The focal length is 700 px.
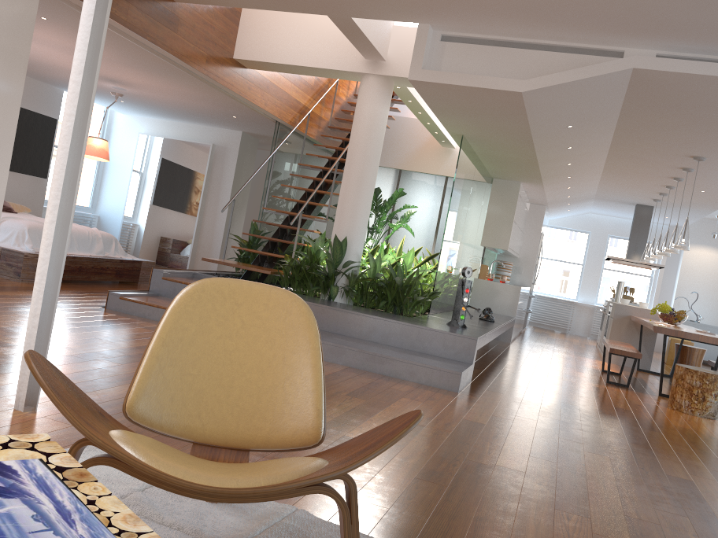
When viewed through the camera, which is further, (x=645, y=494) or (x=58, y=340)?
(x=58, y=340)

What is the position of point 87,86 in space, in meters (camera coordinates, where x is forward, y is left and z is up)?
(2.91, 1.13, 0.76)

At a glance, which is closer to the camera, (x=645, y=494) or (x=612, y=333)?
(x=645, y=494)

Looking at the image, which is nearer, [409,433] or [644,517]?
[644,517]

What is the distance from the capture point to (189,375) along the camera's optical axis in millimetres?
2003

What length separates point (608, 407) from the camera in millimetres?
5739

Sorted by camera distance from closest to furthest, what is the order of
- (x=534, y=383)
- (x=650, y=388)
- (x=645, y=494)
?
(x=645, y=494), (x=534, y=383), (x=650, y=388)

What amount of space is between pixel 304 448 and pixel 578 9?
375 centimetres

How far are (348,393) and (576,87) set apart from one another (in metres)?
2.86

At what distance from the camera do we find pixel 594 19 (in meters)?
4.66

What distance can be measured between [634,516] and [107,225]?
995 cm

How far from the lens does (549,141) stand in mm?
6990

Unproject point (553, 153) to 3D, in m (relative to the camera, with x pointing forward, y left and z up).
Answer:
(7.61, -2.12, 1.26)

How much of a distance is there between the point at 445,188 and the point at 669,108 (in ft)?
17.2

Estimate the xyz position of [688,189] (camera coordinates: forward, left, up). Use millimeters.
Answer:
(9441, -4469, 1073)

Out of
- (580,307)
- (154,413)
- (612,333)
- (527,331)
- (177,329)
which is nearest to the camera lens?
(154,413)

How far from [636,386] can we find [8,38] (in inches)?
262

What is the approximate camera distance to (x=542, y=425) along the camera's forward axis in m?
4.53

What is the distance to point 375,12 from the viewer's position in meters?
5.34

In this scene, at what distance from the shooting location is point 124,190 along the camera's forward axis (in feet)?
36.7

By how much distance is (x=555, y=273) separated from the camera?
14.7m

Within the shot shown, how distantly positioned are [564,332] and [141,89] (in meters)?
9.80

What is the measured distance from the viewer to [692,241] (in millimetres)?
13372
